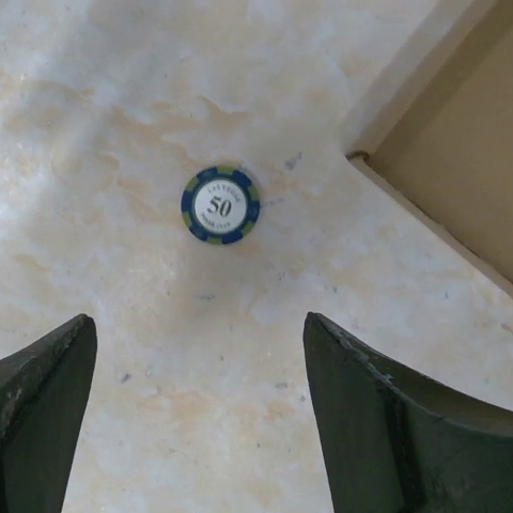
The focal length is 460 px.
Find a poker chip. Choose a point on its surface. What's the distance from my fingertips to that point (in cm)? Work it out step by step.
Where the fingertips would meet: pixel (199, 323), depth ≈ 14.9 cm
Poker chip: pixel (219, 202), depth ≈ 23.4 cm
Forward = object depth - fingertip depth = 23.4 - 14.9 = 8.5 cm
Right of the fingertips ≈ 0.8 cm
Down from the fingertips ≈ -4.9 cm
Distance = √(forward² + right² + down²) = √(8.5² + 0.8² + (-4.9)²) = 9.8 cm
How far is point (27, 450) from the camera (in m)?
0.090
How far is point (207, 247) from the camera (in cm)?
23.9
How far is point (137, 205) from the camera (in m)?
0.240
